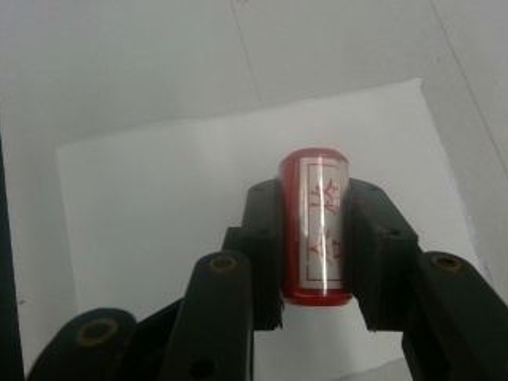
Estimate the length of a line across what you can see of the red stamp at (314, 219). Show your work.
Real size ≈ 4.2 cm
Opposite edges: (313, 148), (317, 305)
Size in the image = √((317 − 313)² + (305 − 148)²) = 157 px
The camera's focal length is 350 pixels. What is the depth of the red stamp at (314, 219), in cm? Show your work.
Distance = focal length × real size ÷ size in the image = 350 × 4.2 ÷ 157 = 9.4 cm
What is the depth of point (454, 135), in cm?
14.7
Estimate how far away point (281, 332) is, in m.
0.125
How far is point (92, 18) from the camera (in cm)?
15.4
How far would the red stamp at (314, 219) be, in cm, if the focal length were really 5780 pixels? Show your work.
Distance = focal length × real size ÷ size in the image = 5780 × 4.2 ÷ 157 = 154.6 cm
